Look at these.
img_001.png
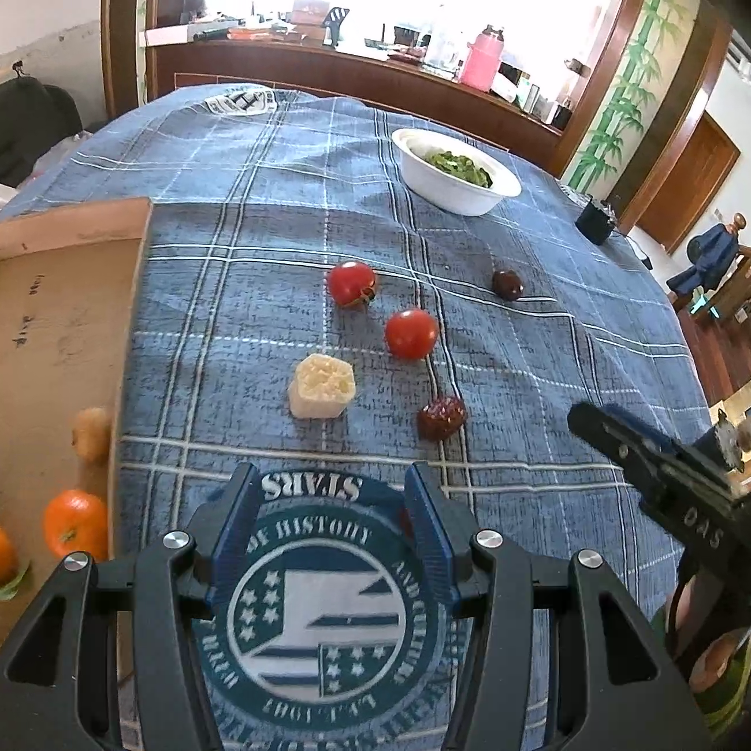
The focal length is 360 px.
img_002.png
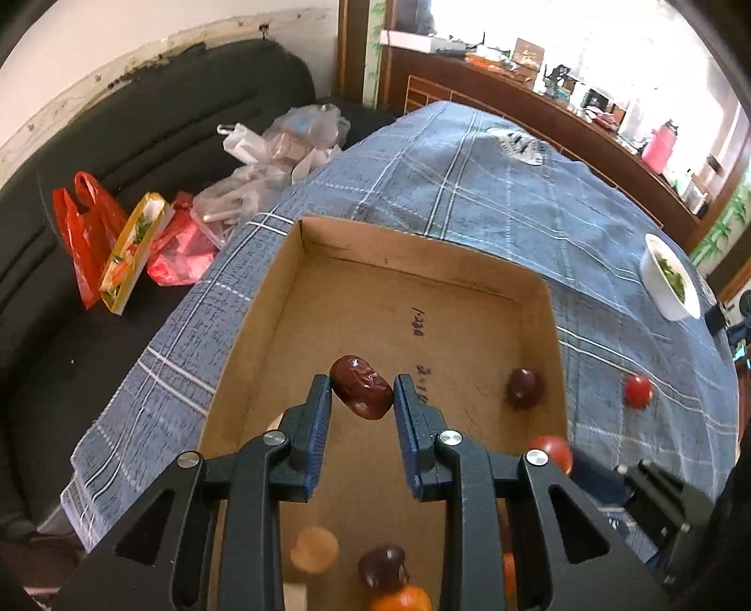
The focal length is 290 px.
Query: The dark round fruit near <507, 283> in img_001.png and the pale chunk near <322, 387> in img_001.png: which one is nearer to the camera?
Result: pale chunk
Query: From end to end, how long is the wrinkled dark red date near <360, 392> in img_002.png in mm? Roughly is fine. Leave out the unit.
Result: 32
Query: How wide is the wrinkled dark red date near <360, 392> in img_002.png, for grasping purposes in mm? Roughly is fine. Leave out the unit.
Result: 19
